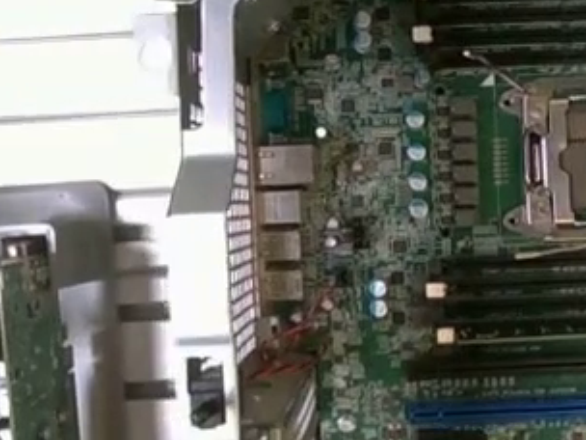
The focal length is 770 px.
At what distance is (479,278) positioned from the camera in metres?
0.342

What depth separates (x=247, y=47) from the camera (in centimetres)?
29.6

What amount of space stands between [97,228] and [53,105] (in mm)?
66

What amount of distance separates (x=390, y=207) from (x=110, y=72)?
0.156 m

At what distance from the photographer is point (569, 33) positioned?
1.113ft

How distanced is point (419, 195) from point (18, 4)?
0.727 feet

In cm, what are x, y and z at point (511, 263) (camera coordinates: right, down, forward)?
(10.1, 2.0, 34.3)

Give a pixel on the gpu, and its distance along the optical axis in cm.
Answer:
[41,413], 33.8 cm

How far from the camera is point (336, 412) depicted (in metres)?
0.359

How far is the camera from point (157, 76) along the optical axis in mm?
229

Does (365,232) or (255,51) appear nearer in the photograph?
(255,51)

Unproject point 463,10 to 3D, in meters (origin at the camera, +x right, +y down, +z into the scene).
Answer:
(0.079, -0.096, 0.344)

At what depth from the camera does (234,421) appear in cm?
21.3

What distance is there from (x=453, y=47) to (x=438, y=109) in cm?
2.9

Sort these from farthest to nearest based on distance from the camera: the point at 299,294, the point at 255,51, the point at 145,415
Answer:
the point at 145,415 > the point at 299,294 > the point at 255,51

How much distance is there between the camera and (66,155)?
1.300 feet

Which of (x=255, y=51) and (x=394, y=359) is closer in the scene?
(x=255, y=51)

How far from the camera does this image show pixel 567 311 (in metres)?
0.341
